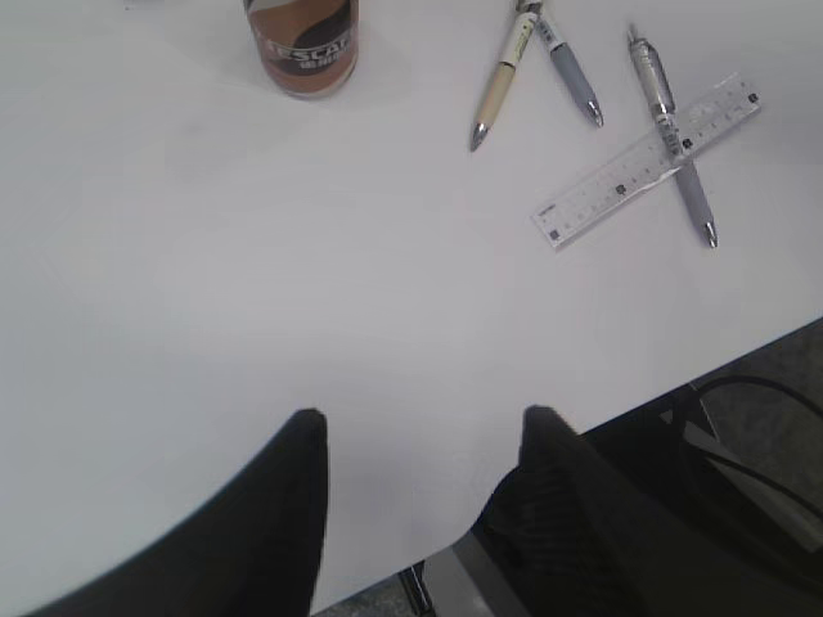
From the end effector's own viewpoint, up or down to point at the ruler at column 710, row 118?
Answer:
up
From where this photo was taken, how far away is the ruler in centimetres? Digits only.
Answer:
40.8
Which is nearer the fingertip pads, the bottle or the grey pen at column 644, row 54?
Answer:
bottle
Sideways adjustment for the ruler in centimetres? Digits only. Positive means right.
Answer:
18.6
